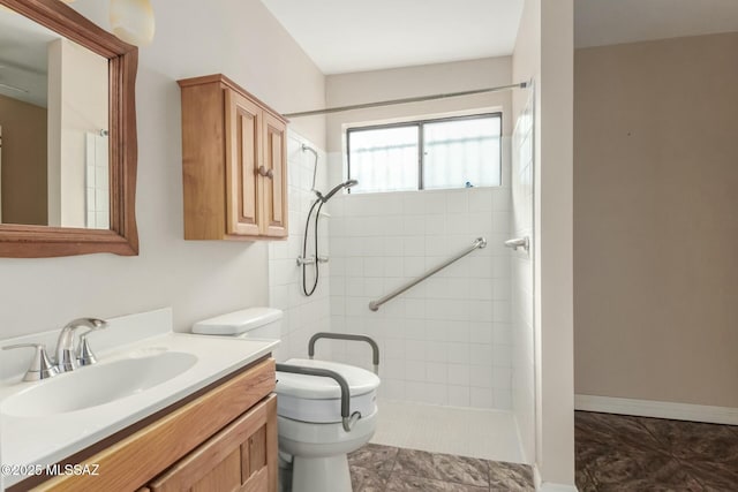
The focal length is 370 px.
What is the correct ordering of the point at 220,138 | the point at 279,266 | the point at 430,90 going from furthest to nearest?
1. the point at 430,90
2. the point at 279,266
3. the point at 220,138

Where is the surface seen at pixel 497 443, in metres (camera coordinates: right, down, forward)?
(0.75, 1.15, 2.18)

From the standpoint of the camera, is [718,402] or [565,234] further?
[718,402]

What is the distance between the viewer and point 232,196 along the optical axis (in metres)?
1.43

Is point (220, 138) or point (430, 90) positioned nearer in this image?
point (220, 138)

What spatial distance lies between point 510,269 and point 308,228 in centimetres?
142

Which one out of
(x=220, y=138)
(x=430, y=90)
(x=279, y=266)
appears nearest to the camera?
(x=220, y=138)

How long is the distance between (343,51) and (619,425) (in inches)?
120

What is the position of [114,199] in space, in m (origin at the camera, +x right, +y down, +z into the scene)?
(-0.82, -0.15, 1.20)

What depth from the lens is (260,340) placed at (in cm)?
130

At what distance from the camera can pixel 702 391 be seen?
7.85 feet

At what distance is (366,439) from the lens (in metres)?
1.54

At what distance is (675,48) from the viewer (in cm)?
242

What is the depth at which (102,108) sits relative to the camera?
3.85ft

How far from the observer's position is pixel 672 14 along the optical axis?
2191 mm

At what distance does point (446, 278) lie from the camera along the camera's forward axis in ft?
8.92

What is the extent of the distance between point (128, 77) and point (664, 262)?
3.05 meters

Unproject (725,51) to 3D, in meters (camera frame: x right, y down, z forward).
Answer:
(2.26, -1.23, 2.37)

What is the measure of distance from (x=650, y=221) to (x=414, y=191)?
1.56 metres

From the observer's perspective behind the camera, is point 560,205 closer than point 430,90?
Yes

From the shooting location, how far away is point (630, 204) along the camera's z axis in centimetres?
247

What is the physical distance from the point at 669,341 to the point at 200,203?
291cm

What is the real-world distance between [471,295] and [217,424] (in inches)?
80.7
